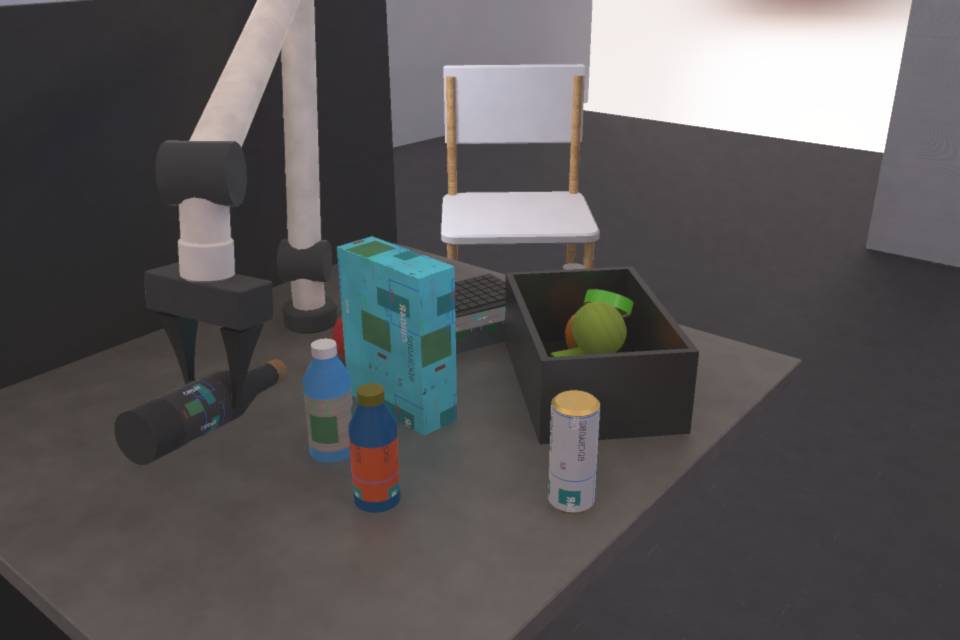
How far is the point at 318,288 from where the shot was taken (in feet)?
4.68

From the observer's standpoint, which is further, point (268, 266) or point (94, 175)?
point (268, 266)

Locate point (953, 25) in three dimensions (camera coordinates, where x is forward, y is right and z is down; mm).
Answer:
(3165, 1707, -1062)

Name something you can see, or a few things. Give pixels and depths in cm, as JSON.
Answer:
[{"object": "box", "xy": [400, 329], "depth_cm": 111.1}]

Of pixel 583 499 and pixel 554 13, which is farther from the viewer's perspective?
pixel 554 13

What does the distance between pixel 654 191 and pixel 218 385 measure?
12.072 feet

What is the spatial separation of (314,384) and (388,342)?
0.421 feet

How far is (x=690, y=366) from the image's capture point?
110.4cm

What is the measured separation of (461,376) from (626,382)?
0.28 m

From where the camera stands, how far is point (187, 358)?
100.7 cm

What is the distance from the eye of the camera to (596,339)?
1.19 meters

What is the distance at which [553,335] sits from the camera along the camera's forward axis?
139.0 cm

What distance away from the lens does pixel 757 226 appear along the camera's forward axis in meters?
3.89

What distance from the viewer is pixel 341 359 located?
1.35 metres

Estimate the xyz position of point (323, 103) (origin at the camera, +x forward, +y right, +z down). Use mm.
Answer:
(1593, -284, -393)

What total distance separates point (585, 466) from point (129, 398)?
2.203 feet

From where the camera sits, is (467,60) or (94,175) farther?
(467,60)

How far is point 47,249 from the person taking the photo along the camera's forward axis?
1.27 meters
